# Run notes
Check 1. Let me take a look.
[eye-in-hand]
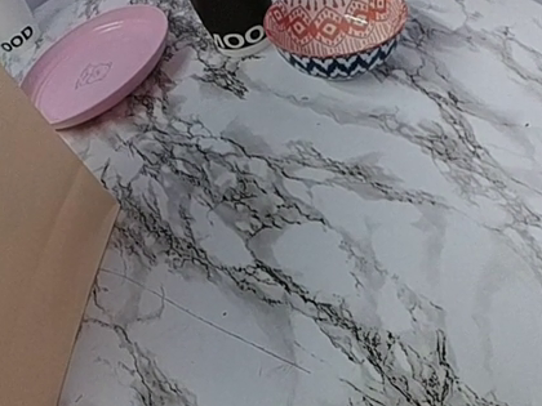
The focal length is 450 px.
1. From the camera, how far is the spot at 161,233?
0.325 metres
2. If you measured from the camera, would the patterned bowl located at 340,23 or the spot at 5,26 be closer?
The patterned bowl located at 340,23
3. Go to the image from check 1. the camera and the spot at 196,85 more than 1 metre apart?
No
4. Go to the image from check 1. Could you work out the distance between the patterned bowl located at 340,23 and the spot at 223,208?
0.206 metres
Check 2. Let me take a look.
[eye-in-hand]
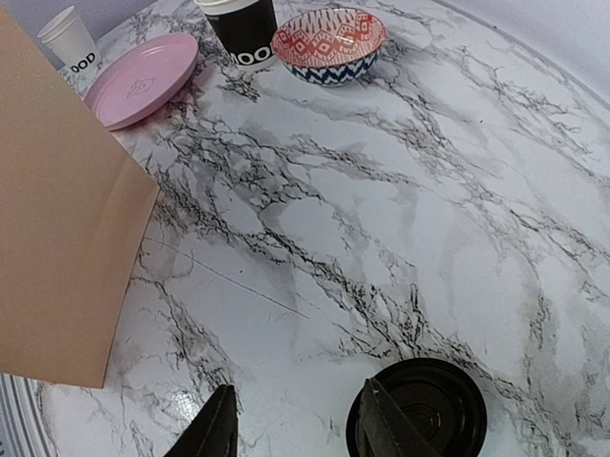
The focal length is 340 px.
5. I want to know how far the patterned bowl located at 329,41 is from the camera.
0.353 metres
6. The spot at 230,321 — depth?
0.250 metres
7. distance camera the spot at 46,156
0.186 metres
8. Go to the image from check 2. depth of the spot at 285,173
0.303 metres
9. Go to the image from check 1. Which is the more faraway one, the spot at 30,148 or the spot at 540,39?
The spot at 540,39
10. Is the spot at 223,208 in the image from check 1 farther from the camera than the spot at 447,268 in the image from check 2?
Yes
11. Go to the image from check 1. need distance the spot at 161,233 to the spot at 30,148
0.117 metres
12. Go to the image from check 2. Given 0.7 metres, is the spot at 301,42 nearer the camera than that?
Yes
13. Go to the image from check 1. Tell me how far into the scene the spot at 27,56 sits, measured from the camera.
0.570 metres
